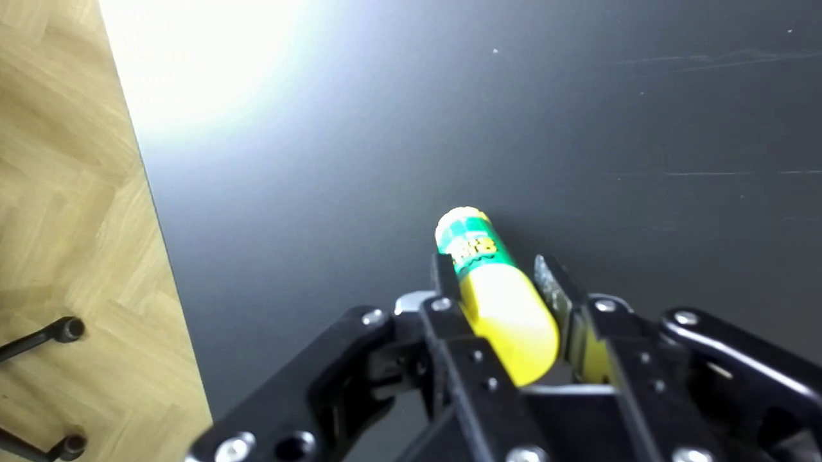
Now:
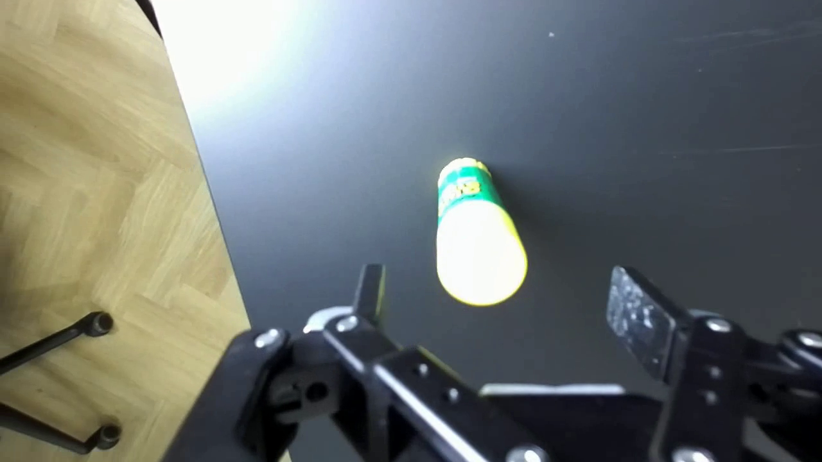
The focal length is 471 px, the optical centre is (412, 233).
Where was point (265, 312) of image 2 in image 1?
[206, 319]
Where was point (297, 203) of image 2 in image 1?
[240, 208]
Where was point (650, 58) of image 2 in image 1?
[594, 77]
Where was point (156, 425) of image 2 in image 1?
[123, 437]
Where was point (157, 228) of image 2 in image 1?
[135, 234]
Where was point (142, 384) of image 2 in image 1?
[111, 393]
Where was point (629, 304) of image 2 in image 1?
moved
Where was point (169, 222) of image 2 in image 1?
[147, 229]
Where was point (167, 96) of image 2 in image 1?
hidden
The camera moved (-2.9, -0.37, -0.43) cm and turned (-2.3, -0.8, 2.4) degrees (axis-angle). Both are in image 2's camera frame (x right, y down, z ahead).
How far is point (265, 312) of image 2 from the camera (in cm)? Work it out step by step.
Same point in image 1: (206, 319)
Lens distortion: small
Corrected for the turn = (206, 319) rotated by (2.3, 0.8, -2.4) degrees = (218, 307)
Parallax in x = 218 - 265 = -47 px
Pixels from centre = 218 - 412 = -194 px
Depth = (focal length * move right - pixels from centre * move ahead) / parallax = (471 * (-2.9) - (-194) * (-0.43)) / (-47) = (-1365.9 - 83.42) / (-47) = -1449.32 / (-47) = 30.8 cm
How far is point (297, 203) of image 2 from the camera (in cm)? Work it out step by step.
Same point in image 1: (240, 208)
Lens distortion: small
Corrected for the turn = (240, 208) rotated by (2.3, 0.8, -2.4) degrees = (246, 196)
Parallax in x = 246 - 297 = -51 px
Pixels from centre = 246 - 412 = -166 px
Depth = (focal length * move right - pixels from centre * move ahead) / parallax = (471 * (-2.9) - (-166) * (-0.43)) / (-51) = (-1365.9 - 71.38) / (-51) = -1437.28 / (-51) = 28.2 cm
